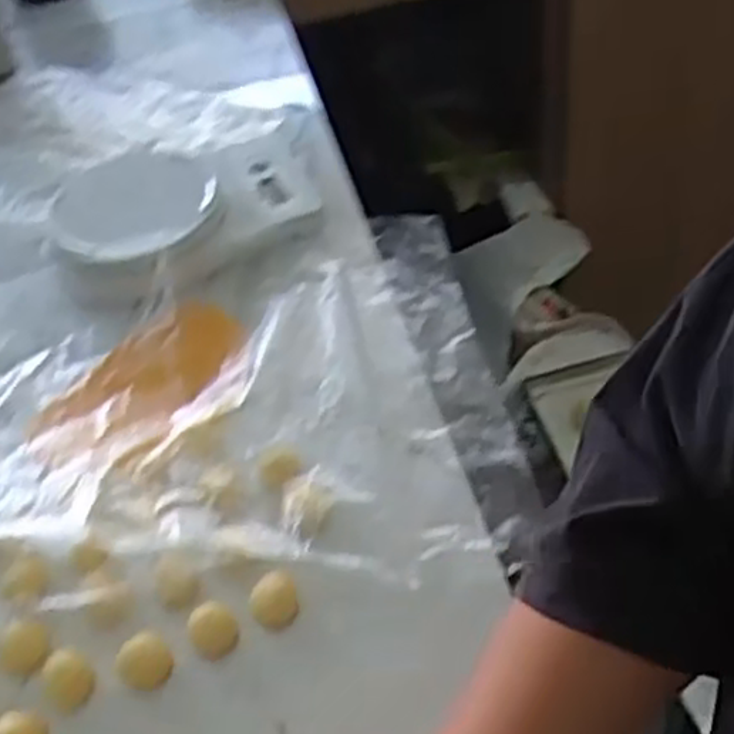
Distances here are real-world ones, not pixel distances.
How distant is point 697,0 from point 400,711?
3.249ft

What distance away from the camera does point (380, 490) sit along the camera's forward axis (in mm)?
532

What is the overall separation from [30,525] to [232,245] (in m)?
0.24

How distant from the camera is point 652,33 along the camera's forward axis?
1.20 m

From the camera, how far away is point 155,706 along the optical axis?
48.3 cm

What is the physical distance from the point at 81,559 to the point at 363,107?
0.80 meters

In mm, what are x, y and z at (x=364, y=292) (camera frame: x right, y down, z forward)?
(-1, -50, 657)

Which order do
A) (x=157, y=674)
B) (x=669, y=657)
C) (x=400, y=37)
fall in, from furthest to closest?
(x=400, y=37)
(x=157, y=674)
(x=669, y=657)

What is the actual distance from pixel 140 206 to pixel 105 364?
0.13m

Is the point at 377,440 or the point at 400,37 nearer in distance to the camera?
the point at 377,440

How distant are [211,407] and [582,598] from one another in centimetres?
28.6

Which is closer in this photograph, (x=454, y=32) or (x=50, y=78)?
(x=50, y=78)

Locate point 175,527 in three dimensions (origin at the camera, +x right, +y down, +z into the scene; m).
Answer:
(-0.098, 0.082, 0.508)

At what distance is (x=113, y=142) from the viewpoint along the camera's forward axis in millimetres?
826

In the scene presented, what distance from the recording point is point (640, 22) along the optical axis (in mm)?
1179

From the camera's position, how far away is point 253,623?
503mm

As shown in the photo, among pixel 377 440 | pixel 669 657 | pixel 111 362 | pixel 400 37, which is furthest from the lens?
pixel 400 37

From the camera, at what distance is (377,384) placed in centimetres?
58.5

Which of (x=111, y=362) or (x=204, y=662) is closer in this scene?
(x=204, y=662)

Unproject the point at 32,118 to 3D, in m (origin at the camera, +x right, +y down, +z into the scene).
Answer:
(-0.293, -0.217, 0.866)

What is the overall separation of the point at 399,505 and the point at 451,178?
823 mm

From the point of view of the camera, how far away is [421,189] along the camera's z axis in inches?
50.50

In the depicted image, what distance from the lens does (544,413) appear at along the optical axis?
999 millimetres
